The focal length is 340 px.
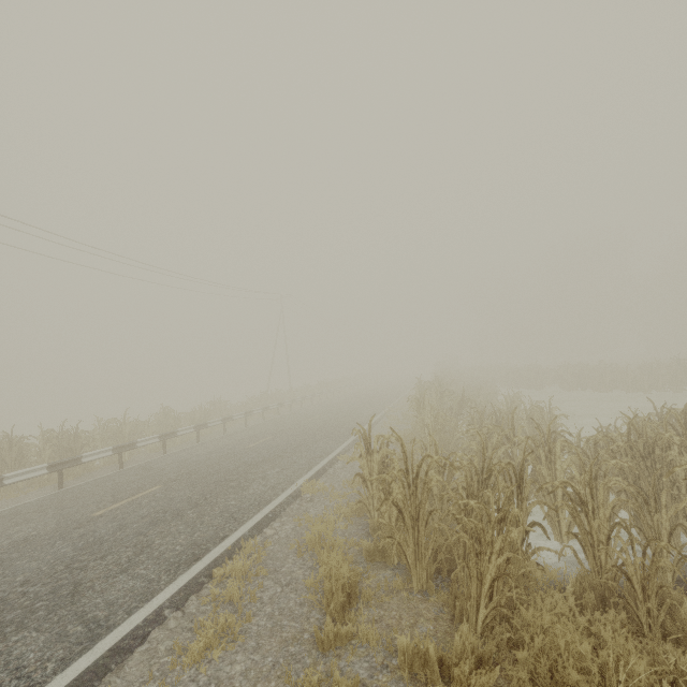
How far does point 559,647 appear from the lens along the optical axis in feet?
9.62

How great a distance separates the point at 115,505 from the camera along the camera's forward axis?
7.75 metres

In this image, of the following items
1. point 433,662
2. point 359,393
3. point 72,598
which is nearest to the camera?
point 433,662

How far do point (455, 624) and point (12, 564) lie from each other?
22.0 ft

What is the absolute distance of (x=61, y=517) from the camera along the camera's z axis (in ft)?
23.9

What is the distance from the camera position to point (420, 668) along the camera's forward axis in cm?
318

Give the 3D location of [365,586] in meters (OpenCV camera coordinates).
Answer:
(0.29, 3.17, 4.48)

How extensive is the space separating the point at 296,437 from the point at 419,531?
10.0 m

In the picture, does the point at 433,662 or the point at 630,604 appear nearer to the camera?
the point at 433,662

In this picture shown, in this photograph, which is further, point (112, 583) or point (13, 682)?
point (112, 583)

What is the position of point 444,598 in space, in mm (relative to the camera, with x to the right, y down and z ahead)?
(1209, 3038, 4094)

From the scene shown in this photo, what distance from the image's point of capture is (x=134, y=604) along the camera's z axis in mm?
4289

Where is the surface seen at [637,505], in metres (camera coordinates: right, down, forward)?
(3.71, 2.04, 4.34)

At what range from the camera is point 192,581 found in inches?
187

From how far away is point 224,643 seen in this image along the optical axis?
3.64m

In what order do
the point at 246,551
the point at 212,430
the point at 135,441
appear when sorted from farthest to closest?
the point at 212,430
the point at 135,441
the point at 246,551

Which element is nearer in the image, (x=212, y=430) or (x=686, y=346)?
(x=212, y=430)

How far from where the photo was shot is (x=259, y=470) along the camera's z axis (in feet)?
31.5

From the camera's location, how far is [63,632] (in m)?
3.87
